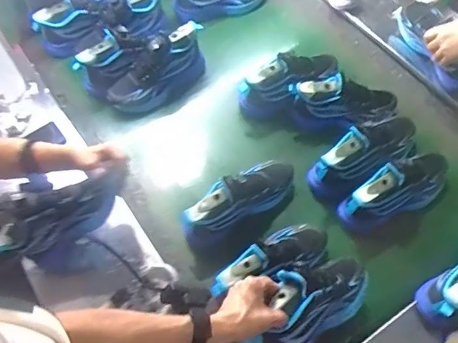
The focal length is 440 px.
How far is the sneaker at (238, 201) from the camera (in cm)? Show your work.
Edge pixels: (183, 228), (294, 173)
Actual size across the line of sight ≈ 26.3 cm
Size in the image = √((294 − 183)² + (228 − 173)²) = 124 px
Distance = focal length × actual size / size in the image = 440 × 26.3 / 124 = 93.3 cm
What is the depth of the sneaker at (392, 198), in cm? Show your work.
Edge pixels: (337, 215), (448, 166)
Actual size across the line of sight ≈ 25.5 cm
Size in the image = √((448 − 337)² + (215 − 166)²) = 121 px
Distance = focal length × actual size / size in the image = 440 × 25.5 / 121 = 92.7 cm
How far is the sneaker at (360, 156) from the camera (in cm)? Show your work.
Edge pixels: (309, 188), (412, 122)
Actual size across the line of sight ≈ 27.0 cm
Size in the image = √((412 − 309)² + (188 − 122)²) = 122 px
Distance = focal length × actual size / size in the image = 440 × 27.0 / 122 = 97.4 cm
